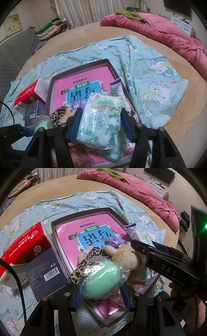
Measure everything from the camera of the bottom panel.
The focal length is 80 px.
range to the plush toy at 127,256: 12.7 centimeters.
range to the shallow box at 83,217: 24.2 centimeters.
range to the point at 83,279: 9.5 centimeters.
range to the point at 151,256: 8.2 centimeters.
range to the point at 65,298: 6.7 centimeters.
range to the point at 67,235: 20.3 centimeters.
